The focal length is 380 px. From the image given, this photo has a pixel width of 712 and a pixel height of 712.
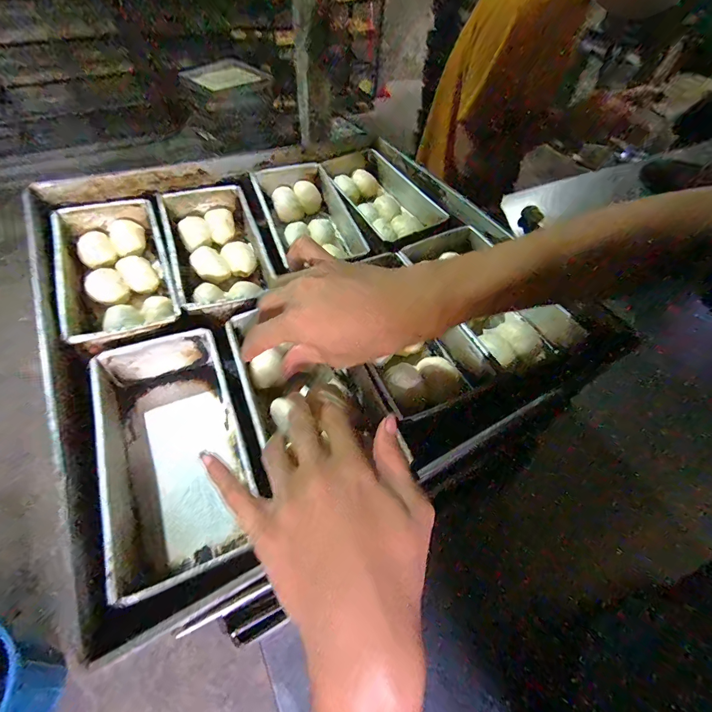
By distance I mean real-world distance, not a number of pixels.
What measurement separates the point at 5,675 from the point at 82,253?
1.267 ft

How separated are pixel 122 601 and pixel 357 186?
53.0 centimetres

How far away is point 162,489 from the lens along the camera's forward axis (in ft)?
1.007

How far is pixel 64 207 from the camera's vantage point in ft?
1.394

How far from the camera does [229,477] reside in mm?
243

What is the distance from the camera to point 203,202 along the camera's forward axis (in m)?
0.489

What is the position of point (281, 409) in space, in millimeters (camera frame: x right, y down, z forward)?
(-63, 45, 323)

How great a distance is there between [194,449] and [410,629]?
228mm

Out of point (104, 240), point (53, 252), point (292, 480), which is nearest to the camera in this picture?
point (292, 480)

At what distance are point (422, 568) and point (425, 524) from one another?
2.3 cm

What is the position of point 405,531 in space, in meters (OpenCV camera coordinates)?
(0.028, 0.098, 0.213)

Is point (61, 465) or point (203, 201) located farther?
point (203, 201)

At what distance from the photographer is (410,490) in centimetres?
23.3

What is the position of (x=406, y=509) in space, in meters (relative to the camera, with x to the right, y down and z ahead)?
(0.029, 0.089, 0.222)

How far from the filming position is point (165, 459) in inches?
12.82

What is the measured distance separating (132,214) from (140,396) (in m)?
0.242

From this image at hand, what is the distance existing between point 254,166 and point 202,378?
31.4cm

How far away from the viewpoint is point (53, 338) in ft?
1.047

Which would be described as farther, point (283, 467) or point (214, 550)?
point (214, 550)

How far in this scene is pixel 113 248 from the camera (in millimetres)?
441

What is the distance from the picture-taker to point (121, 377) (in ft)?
1.136

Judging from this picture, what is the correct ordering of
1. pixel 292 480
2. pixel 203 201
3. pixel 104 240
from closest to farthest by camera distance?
pixel 292 480 → pixel 104 240 → pixel 203 201
